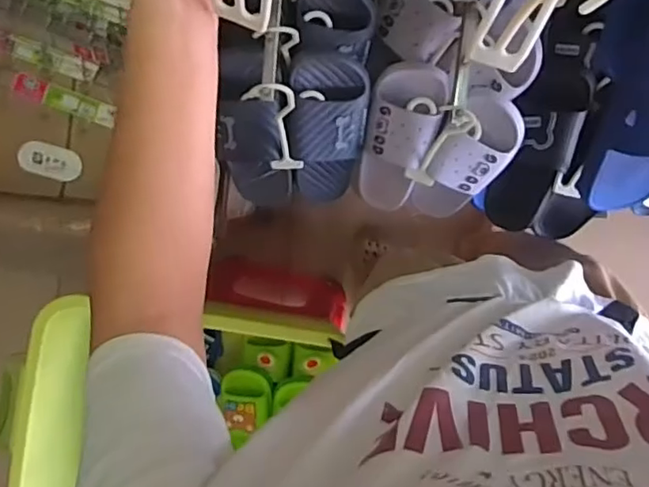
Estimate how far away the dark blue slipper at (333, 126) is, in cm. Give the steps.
Opposite edges: (331, 52), (322, 201)
Real size across the line of sight ≈ 20.3 cm
Size in the image = √((331 − 322)² + (201 − 52)²) = 149 px
Focal length ≈ 570 px
Depth = focal length × real size / size in the image = 570 × 20.3 / 149 = 77.7 cm
